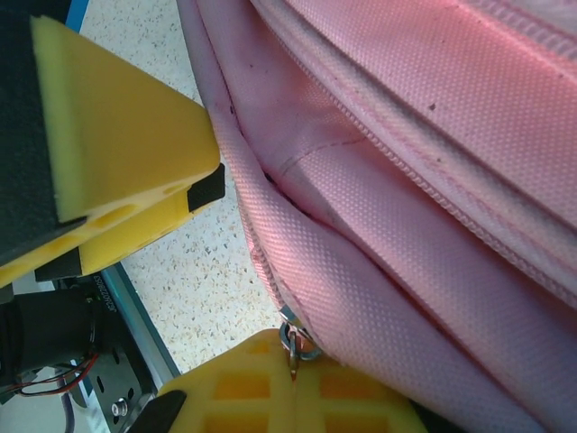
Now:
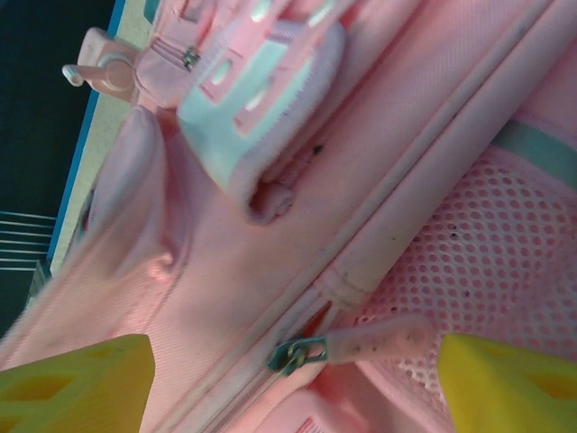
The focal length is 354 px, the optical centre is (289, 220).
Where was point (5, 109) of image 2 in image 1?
out of view
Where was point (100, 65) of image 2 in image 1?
out of view
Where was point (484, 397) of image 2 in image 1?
on the gripper
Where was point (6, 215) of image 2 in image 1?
out of view
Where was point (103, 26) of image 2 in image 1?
out of view
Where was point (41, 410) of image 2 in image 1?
on the gripper
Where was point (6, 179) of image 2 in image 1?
out of view
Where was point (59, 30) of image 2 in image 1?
out of view
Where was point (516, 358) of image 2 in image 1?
on the gripper
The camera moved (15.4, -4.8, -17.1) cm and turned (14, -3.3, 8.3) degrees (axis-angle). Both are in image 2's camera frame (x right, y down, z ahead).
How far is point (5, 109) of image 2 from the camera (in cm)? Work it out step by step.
In image 1: out of view, so can't triangulate
Estimated depth ~ 56.4 cm
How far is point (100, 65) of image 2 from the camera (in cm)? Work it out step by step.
In image 1: out of view, so can't triangulate
Estimated depth ~ 34.5 cm
